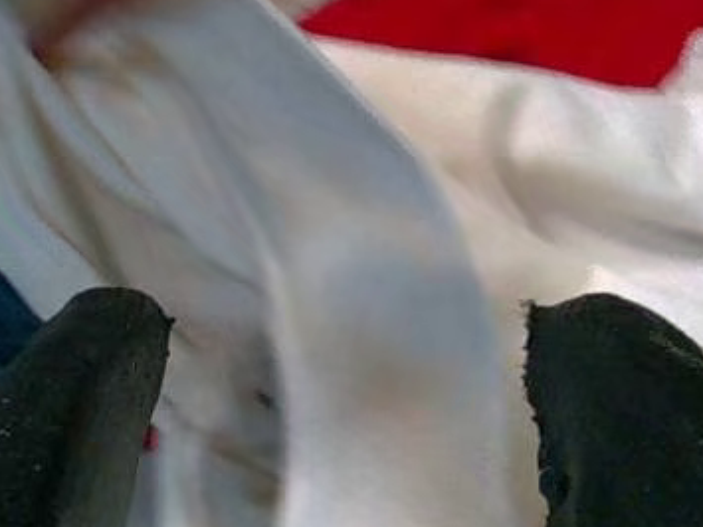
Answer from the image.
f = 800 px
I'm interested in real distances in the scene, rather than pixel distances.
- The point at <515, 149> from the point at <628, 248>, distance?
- Approximately 4.4 centimetres
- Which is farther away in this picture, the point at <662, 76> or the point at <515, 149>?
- The point at <662, 76>
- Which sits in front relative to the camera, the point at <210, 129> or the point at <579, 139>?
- The point at <210, 129>
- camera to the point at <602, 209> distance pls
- Approximately 24.1 centimetres
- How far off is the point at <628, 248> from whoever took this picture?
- Approximately 24.0 centimetres
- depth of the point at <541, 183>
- Approximately 24.1 centimetres
